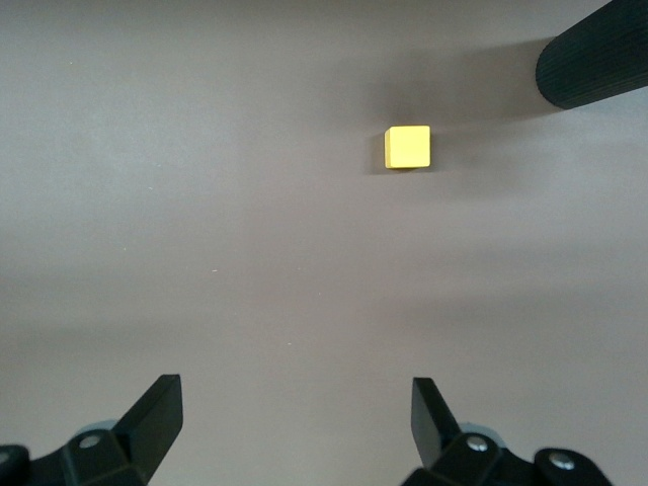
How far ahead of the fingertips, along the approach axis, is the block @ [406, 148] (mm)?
337mm.

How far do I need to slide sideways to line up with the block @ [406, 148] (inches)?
That's 4.4in to the right.

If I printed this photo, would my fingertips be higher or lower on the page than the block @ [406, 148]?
In the photo, the fingertips appear lower than the block @ [406, 148].

